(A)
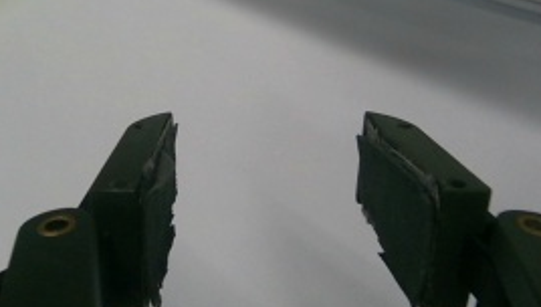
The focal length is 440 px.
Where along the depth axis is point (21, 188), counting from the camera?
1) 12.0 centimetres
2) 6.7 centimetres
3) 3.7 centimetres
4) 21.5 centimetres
4
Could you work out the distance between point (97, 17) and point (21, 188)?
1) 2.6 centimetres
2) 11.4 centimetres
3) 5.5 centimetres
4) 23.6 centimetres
2
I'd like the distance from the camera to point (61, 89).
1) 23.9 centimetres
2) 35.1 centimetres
1
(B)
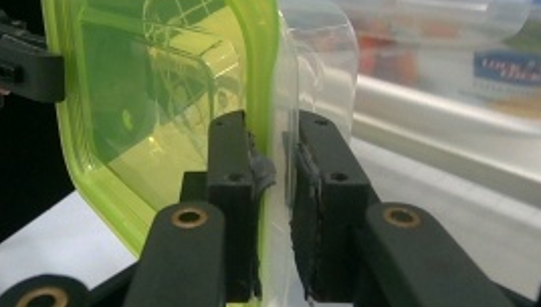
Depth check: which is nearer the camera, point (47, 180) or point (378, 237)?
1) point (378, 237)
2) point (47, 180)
1
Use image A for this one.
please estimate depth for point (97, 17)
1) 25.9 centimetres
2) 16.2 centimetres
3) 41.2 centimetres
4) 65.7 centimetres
1
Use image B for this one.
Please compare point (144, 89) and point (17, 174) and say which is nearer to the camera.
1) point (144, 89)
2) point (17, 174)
1
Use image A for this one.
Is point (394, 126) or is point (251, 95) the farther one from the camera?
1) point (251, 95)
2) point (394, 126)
1
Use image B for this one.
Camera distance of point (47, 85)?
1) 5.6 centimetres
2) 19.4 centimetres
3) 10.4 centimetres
2
